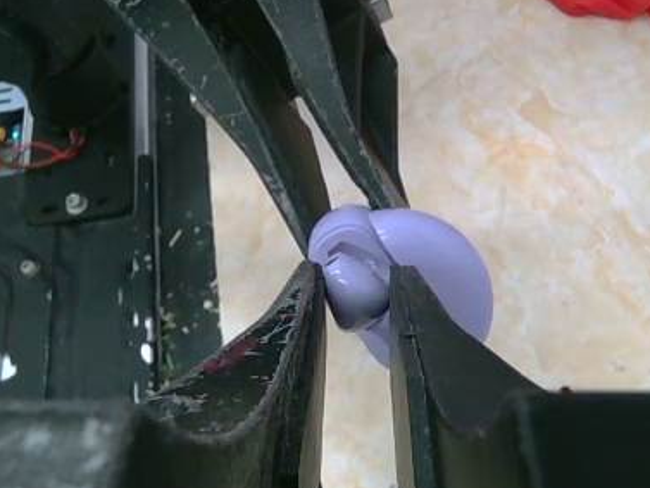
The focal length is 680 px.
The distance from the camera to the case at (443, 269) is 16.3 cm.
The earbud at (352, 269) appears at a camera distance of 15.7 cm.
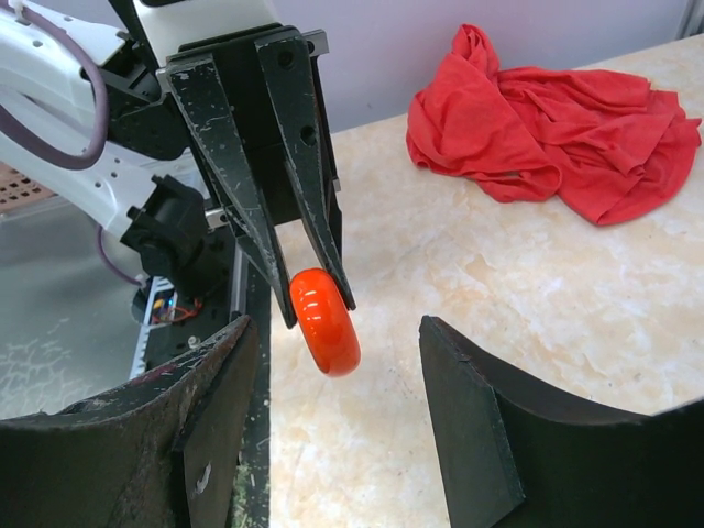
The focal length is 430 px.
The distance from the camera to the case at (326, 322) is 17.5 cm.
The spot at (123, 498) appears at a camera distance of 6.0 cm.
